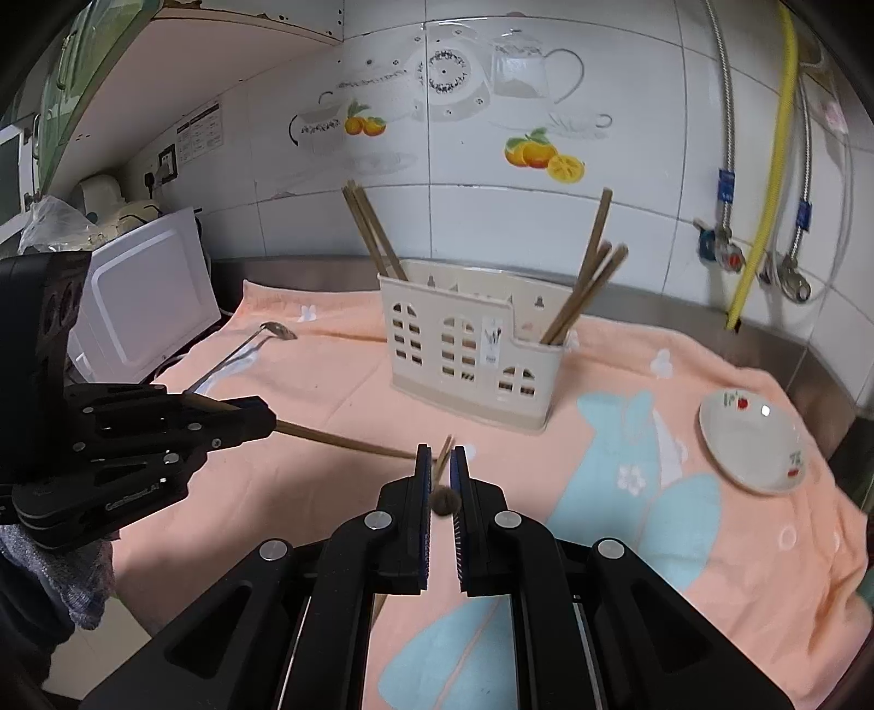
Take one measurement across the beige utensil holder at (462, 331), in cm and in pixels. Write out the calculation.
Physical size ~ 15.6 cm
Edges: (451, 410), (481, 269)
Apparent size = sqrt((481 - 451)**2 + (410 - 269)**2) = 144 px
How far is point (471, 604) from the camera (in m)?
0.203
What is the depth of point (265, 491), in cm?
28.3
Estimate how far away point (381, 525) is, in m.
0.076
